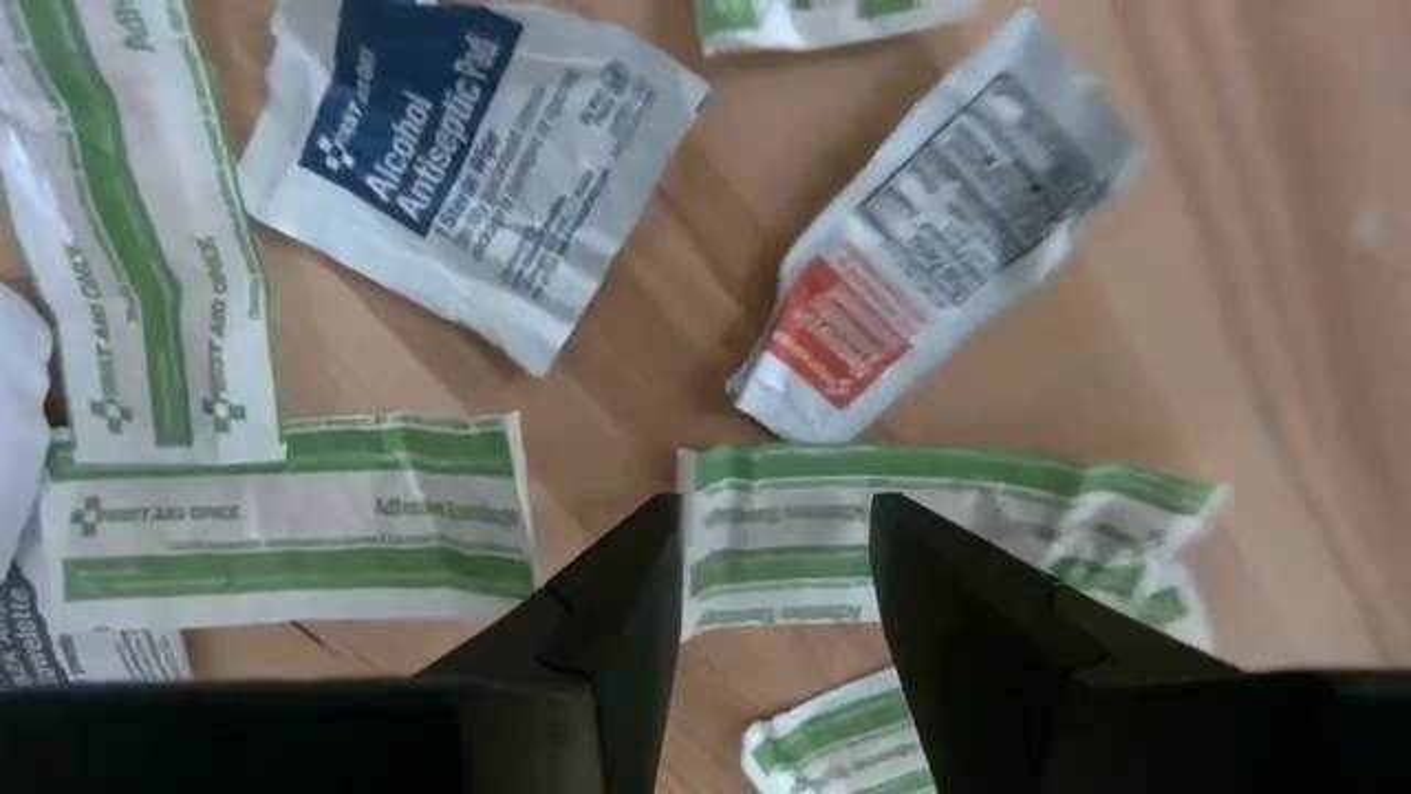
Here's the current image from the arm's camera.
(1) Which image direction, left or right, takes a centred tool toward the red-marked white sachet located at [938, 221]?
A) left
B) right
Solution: B) right
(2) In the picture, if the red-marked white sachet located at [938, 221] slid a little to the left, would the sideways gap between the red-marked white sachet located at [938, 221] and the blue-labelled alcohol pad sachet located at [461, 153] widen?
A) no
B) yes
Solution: A) no
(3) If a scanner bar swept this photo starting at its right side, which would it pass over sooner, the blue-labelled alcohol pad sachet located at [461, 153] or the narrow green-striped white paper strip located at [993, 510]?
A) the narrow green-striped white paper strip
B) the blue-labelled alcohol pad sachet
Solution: A) the narrow green-striped white paper strip
